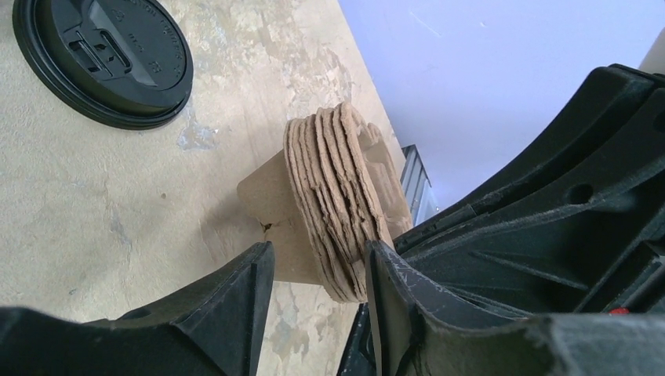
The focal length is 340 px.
(1) Camera distance of point <528, 288>? Round it.
Solution: 15 cm, roughly.
(2) From the camera, how far is point <557, 111>? Round it.
Solution: Its depth is about 51 cm.
(3) Along the viewing direction, how far away is point <114, 290>? Round it.
Solution: 17 cm from the camera.
(4) camera to point <568, 134> distance pls
Round it.
Solution: It's roughly 14 cm from the lens.
(5) How far off is point <599, 252> from whoever took this picture? Round it.
Solution: That's 13 cm.
(6) How do point <252, 60> and point <191, 128> compare, which is closer to the camera?
Solution: That would be point <191, 128>.
(7) Quick check: how far is point <252, 60> from point <528, 288>? Round it.
Solution: About 27 cm apart.
